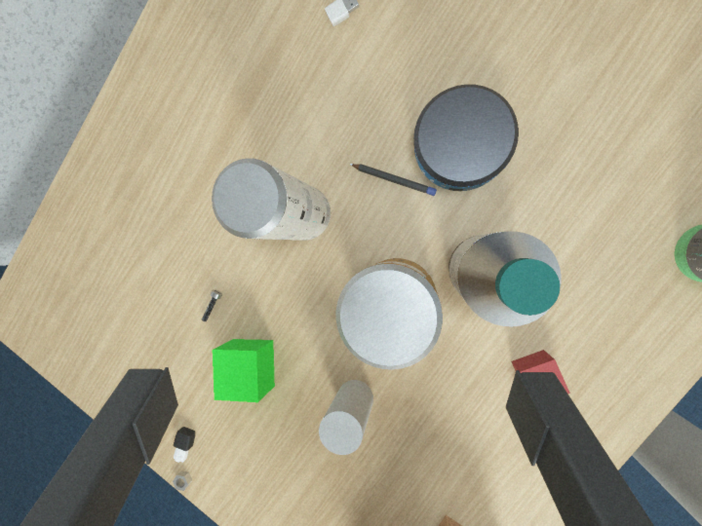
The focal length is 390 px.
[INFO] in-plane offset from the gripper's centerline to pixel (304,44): 40 mm to the left, 101 mm up
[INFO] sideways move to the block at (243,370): 96 mm to the left
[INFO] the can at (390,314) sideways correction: 30 mm to the right
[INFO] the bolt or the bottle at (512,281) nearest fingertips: The bottle
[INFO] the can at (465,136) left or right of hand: Right
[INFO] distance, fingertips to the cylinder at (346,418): 210 mm
